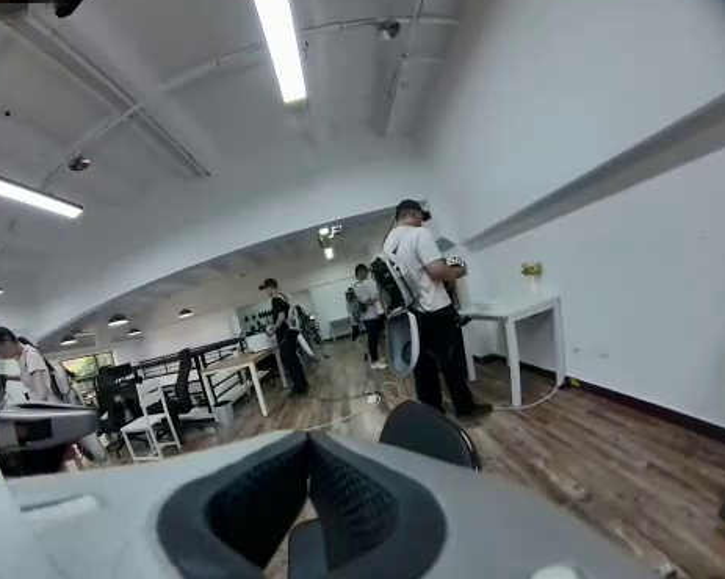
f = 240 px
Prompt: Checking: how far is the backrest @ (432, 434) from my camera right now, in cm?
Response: Somewhere near 52.3 cm.

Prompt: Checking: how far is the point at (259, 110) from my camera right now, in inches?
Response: Somewhere near 89.7 in.

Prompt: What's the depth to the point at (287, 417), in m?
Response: Around 2.472 m.

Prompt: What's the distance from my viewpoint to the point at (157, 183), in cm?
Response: I'd estimate 266.1 cm.

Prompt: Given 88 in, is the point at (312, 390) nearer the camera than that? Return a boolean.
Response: False

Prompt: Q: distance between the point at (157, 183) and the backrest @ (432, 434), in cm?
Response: About 442.3 cm.

